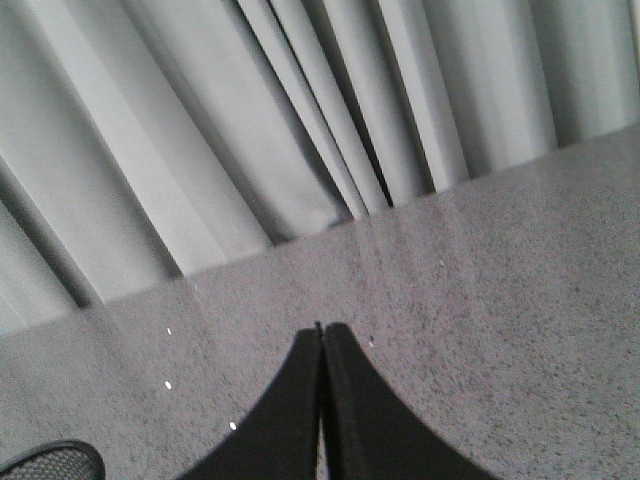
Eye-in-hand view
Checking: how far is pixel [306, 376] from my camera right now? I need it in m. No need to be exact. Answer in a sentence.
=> The range from the camera to pixel [306, 376] is 0.09 metres.
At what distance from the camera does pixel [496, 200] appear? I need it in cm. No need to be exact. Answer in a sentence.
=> From the lens, pixel [496, 200] is about 55 centimetres away.
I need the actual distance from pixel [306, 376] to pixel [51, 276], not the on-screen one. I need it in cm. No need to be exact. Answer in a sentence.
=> The 3D distance between pixel [306, 376] and pixel [51, 276] comes to 71 centimetres.
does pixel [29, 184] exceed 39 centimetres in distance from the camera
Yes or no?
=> Yes.
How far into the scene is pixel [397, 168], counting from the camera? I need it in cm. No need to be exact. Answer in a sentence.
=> From the viewpoint of this photo, pixel [397, 168] is 66 centimetres away.
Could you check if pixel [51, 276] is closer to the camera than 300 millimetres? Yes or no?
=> No.
